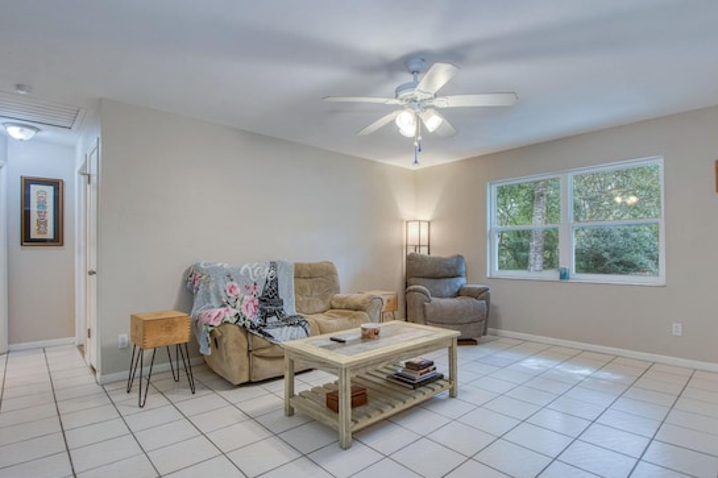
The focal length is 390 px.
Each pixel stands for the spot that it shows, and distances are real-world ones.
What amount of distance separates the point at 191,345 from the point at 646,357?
440 centimetres

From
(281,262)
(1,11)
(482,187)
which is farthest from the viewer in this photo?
(482,187)

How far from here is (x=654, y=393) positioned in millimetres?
2960

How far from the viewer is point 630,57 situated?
101 inches

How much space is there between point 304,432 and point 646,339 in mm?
3485

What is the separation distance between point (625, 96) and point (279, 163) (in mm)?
3348

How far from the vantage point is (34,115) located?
11.8 feet

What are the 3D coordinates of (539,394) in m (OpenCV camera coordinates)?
(1.37, 1.18, 2.95)

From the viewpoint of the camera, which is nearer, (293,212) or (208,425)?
(208,425)

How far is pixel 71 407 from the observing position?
275 centimetres

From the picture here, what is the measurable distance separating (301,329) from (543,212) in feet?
10.7

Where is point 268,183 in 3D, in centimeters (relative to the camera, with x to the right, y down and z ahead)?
(-100, -61, 430)

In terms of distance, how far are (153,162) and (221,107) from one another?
2.59 feet

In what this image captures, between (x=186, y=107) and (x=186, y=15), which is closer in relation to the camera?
(x=186, y=15)

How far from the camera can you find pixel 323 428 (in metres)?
2.42

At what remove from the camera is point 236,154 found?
404 centimetres

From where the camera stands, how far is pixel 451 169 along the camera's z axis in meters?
5.52

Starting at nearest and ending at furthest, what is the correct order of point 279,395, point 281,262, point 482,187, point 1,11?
point 1,11 < point 279,395 < point 281,262 < point 482,187

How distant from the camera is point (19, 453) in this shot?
7.02 feet

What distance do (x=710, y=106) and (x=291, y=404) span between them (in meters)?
4.34

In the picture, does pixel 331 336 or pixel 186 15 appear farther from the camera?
pixel 331 336

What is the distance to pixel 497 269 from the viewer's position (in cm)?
515

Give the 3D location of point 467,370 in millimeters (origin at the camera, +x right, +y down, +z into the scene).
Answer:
(986, 1201, 3552)
